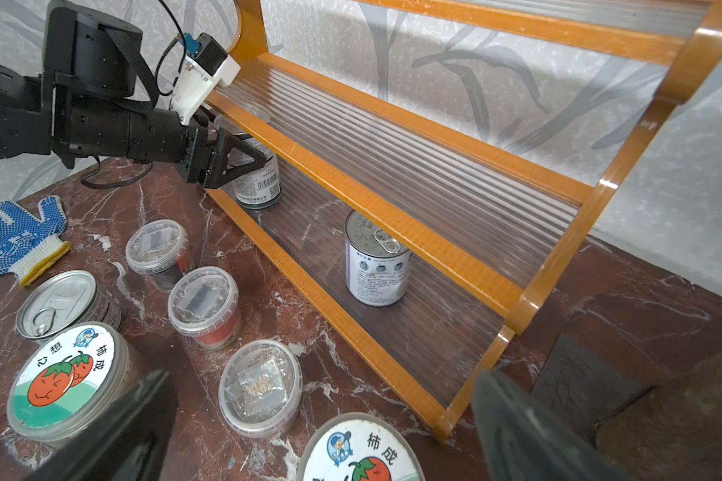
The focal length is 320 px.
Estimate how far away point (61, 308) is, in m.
0.336
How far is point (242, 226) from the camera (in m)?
0.447
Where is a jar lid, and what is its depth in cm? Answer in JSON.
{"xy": [156, 242], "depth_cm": 38.8}
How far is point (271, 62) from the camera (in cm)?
49.7
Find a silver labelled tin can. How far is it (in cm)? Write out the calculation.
Position in the image: (378, 258)
Edge pixels: (346, 258), (410, 257)
Apparent size = sqrt((410 - 346)**2 + (258 - 257)**2) = 64 px
Physical size ~ 6.4 cm
Distance from the camera = focal length * physical size / apparent size = 320 * 6.4 / 64 = 32.0 cm
